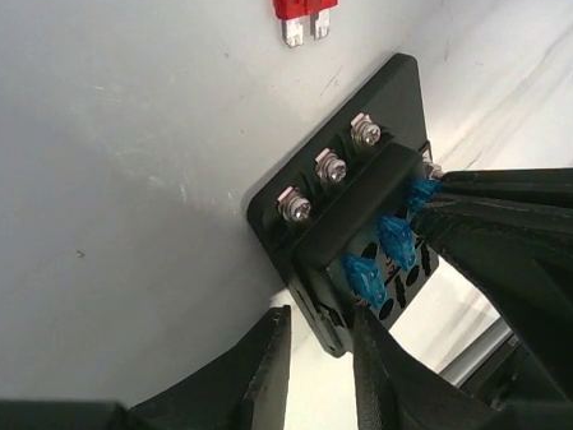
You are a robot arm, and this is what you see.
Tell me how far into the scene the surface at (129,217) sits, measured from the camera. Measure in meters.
0.104 m
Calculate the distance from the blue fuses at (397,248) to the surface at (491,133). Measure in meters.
0.114 m
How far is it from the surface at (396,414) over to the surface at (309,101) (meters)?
0.083 m
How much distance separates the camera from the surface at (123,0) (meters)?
0.088 m
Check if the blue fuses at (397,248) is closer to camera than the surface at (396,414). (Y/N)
N
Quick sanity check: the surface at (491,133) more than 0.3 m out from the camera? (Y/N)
N
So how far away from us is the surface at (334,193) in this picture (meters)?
0.135 m
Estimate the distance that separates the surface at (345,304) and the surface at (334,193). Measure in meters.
0.031 m
